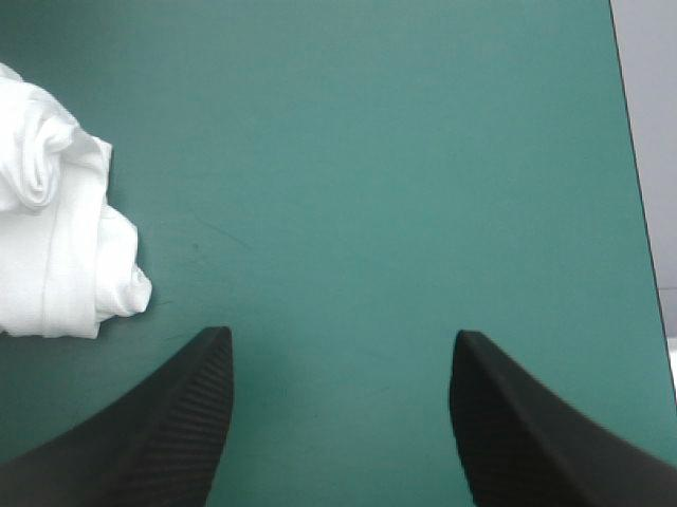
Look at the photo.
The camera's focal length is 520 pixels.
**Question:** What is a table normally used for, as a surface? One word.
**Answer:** Working

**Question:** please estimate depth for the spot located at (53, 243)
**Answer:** 304 millimeters

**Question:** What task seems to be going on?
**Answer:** The gripper seems to be handling a piece of fabric on a flat surface, perhaps to fold it.

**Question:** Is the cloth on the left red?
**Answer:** No, it's white.

